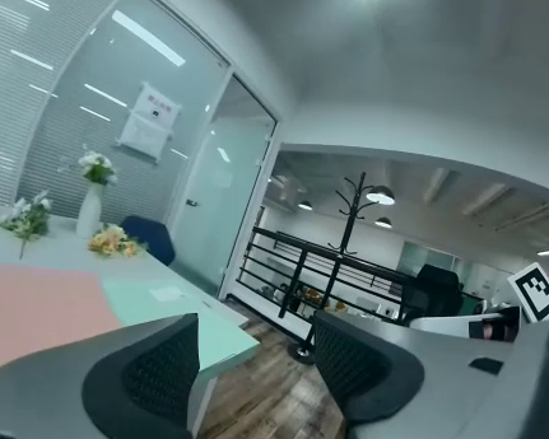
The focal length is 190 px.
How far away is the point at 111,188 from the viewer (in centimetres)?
104.3

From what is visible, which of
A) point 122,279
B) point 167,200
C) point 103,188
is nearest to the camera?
point 122,279

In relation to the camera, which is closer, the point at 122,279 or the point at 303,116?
the point at 122,279

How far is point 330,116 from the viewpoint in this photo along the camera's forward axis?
219.3cm

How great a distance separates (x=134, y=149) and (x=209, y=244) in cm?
146.6

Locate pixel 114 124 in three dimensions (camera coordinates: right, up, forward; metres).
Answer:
(-1.036, 0.635, 0.942)

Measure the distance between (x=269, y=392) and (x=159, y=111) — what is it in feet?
7.00

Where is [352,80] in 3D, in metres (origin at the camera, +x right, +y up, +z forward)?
(1.048, 1.819, 2.151)

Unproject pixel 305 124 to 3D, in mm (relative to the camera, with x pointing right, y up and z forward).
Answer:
(408, 1238, 2352)

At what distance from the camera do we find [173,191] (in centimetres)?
146.1

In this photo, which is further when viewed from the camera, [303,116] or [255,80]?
[303,116]

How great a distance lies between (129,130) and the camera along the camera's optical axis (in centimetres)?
103.3

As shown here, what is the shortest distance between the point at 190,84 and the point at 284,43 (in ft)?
5.09

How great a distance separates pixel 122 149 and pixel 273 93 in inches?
71.07

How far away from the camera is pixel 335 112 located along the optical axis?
2163 millimetres

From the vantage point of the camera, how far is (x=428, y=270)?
1360 millimetres

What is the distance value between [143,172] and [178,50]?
3.354 ft

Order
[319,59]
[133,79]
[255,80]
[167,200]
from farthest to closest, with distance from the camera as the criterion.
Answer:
[319,59]
[255,80]
[167,200]
[133,79]

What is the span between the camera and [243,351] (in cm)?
33.8

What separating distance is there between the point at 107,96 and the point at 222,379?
1.99 m

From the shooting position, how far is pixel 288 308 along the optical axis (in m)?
2.09

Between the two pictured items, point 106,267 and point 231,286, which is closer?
point 106,267

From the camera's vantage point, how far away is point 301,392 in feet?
3.67
